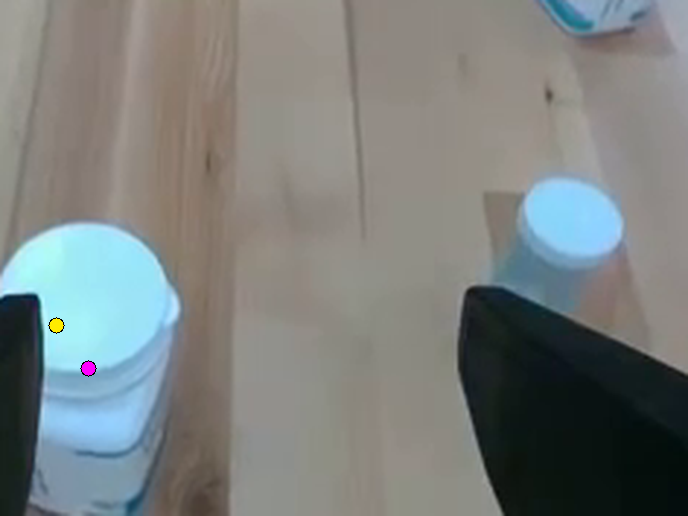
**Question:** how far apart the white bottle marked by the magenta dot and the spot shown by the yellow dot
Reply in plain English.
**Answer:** Straight-line distance, the white bottle marked by the magenta dot to the spot shown by the yellow dot: 1.2 cm.

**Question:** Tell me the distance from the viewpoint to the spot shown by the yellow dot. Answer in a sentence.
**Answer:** From the lens, the spot shown by the yellow dot is about 20.1 cm away.

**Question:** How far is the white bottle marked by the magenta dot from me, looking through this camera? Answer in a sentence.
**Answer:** The white bottle marked by the magenta dot lies at roughly 19.8 cm from the camera.

